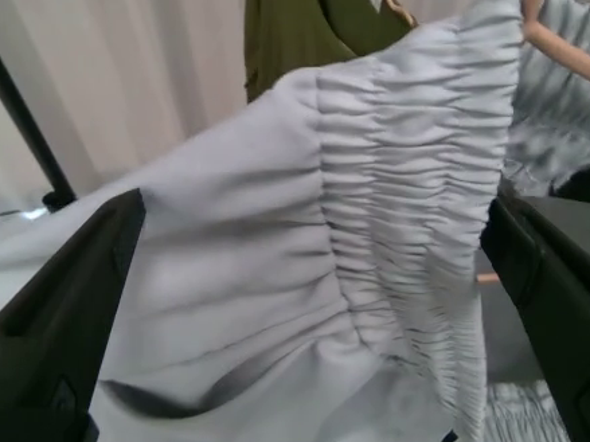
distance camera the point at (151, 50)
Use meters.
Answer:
The point at (151, 50) lies at roughly 1.180 meters from the camera.
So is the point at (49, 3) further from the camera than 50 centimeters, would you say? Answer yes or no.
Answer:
yes
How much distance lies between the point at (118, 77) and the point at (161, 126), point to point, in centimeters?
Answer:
The segment joining the point at (118, 77) and the point at (161, 126) has a length of 22.1 centimeters.
